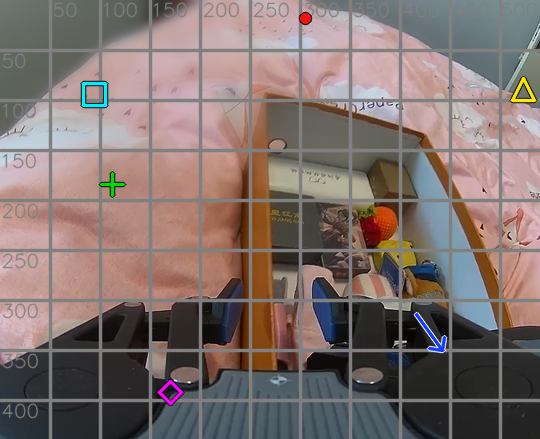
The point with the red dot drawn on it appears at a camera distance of eight hundred forty-six millimetres.
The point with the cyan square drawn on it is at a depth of three hundred seventy-eight millimetres.
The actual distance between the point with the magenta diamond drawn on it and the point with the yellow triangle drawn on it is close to two thousand five hundred sixty-five millimetres.
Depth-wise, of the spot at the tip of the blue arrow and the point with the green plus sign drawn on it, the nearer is the spot at the tip of the blue arrow.
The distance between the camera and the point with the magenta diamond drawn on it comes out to fifty-six millimetres.
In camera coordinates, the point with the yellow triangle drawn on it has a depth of one thousand five hundred nine millimetres.
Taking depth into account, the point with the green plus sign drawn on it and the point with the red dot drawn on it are nine hundred twenty-nine millimetres apart.
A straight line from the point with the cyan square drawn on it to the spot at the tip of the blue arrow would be four hundred ninety-one millimetres long.
